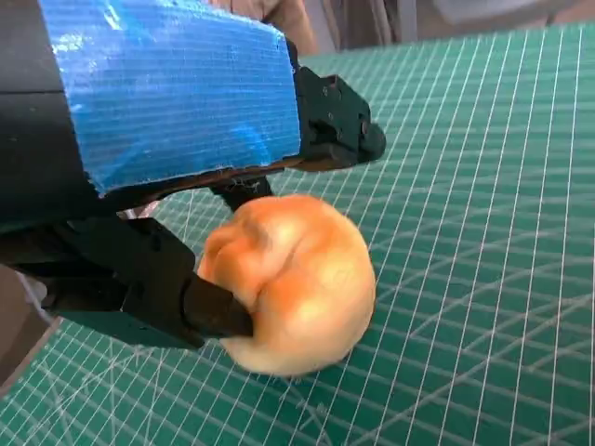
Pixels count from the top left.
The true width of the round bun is 0.05 metres.
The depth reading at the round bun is 0.13 metres.
